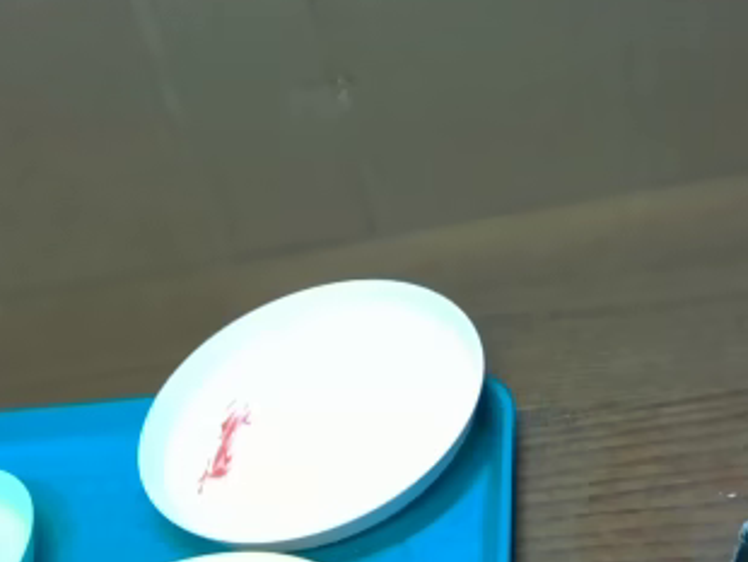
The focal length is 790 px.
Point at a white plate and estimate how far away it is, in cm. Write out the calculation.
Location: (307, 408)
Edge pixels: (150, 499), (475, 336)
Size in the image = sqrt((475 - 150)**2 + (499 - 336)**2) = 364 px
Physical size ~ 18.1 cm
Depth = focal length * physical size / size in the image = 790 * 18.1 / 364 = 39.3 cm
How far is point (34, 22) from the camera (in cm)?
63.7
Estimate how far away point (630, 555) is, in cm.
30.0
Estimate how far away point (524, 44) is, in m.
0.563
